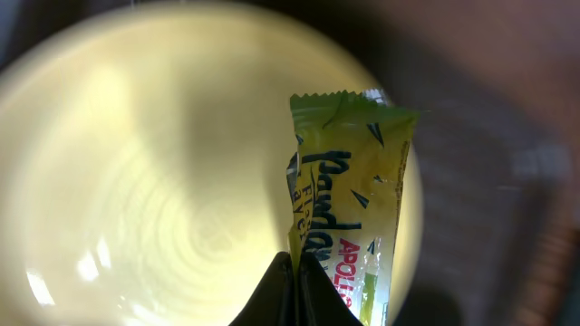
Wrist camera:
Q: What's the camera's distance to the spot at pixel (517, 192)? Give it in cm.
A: approx. 19.3 centimetres
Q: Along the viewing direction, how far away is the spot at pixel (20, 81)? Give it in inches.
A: approx. 3.7 inches
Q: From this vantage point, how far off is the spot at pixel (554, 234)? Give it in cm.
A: approx. 21.1 centimetres
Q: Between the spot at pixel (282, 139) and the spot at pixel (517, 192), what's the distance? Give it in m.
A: approx. 0.169 metres
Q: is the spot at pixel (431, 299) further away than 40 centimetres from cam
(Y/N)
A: N
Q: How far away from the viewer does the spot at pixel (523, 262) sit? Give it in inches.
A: approx. 8.1 inches
